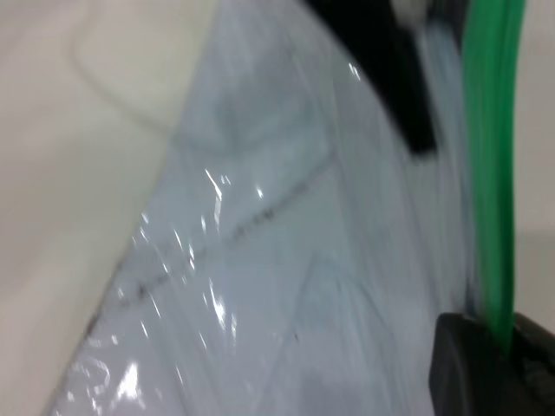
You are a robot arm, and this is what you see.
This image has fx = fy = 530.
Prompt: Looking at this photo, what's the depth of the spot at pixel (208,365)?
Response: Close to 280 mm.

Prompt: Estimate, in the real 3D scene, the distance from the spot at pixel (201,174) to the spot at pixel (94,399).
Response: They're about 135 mm apart.

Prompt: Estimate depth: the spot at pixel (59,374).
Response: It's roughly 292 mm from the lens.

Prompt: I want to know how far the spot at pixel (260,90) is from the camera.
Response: It's about 287 mm away.

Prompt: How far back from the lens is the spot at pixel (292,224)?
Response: Somewhere near 278 mm.

